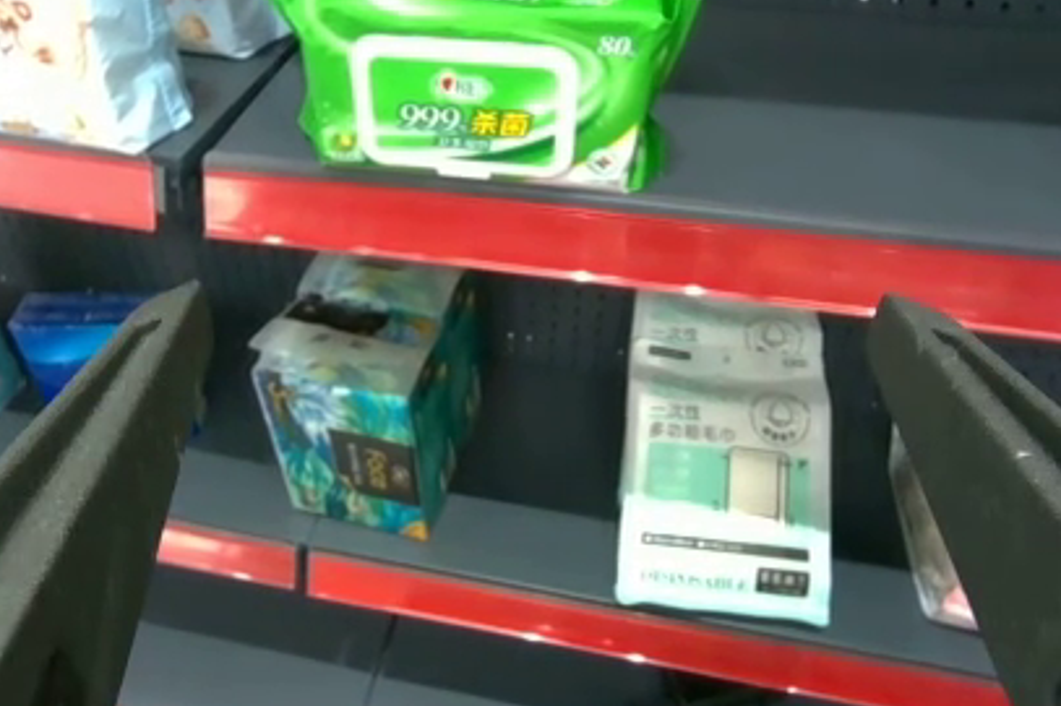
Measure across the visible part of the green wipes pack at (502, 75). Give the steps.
True size ≈ 18.1 cm
Opposite edges: (304, 71), (666, 80)
Size in the image = sqrt((666 - 304)^2 + (80 - 71)^2) = 362 px
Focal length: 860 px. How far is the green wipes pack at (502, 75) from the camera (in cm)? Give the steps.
Depth = focal length * true size / size in the image = 860 * 18.1 / 362 = 43.0 cm
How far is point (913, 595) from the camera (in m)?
0.720
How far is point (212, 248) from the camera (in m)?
0.865
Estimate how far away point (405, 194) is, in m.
0.466
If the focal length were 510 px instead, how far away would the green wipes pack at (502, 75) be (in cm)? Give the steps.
Depth = focal length * true size / size in the image = 510 * 18.1 / 362 = 25.5 cm
